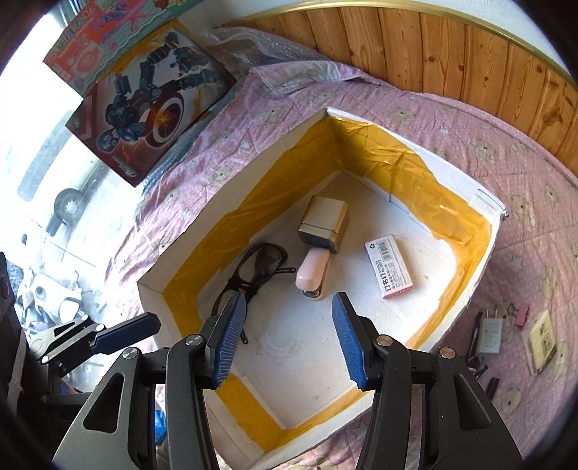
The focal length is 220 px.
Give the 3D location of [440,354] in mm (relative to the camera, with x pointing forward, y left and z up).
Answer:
(63, -60, -45)

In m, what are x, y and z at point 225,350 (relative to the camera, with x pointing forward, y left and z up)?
(0.079, 0.024, -0.045)

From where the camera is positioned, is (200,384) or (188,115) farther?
(188,115)

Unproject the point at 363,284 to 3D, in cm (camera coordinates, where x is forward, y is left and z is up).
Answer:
(25.1, -9.2, -5.3)

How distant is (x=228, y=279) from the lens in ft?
0.930

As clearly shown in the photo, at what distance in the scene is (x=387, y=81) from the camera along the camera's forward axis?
0.398 m

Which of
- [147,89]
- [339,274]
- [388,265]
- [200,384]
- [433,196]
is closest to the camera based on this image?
[200,384]

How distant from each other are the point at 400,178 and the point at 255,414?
1.020 ft

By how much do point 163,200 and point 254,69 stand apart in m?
0.405

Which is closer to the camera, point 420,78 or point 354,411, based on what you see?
point 354,411

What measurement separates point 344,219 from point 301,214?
0.077 m

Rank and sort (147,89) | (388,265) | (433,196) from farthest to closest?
(147,89) → (388,265) → (433,196)

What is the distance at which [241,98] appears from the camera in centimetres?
49.9

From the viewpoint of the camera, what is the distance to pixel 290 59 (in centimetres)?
44.3

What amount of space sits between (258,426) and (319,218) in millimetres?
241

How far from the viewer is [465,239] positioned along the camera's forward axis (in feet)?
0.616

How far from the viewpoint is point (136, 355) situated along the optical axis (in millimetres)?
61

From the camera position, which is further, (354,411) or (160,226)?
(160,226)

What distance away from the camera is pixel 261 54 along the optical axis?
17.89 inches

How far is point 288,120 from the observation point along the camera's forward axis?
1.410 feet

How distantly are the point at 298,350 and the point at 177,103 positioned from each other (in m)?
0.657

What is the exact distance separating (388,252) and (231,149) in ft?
1.221

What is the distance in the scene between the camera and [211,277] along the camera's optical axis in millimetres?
292
